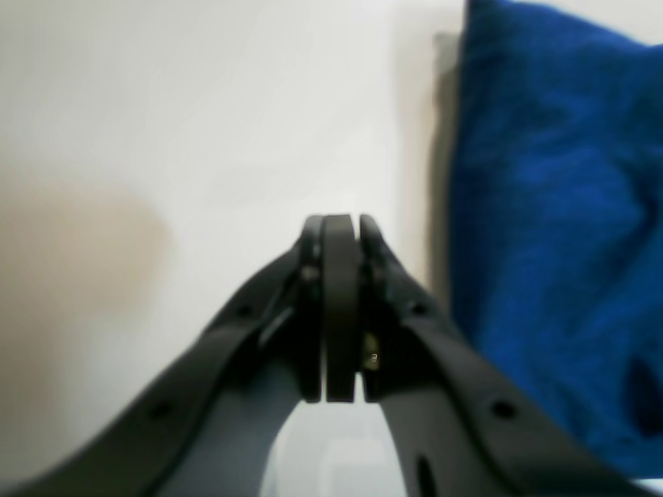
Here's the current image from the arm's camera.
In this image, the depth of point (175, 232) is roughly 15.6 cm.
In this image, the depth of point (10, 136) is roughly 15.3 cm.
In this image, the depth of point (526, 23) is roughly 18.2 cm.
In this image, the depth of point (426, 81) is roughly 18.9 cm.
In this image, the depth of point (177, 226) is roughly 15.6 cm.
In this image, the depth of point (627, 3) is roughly 22.0 cm.
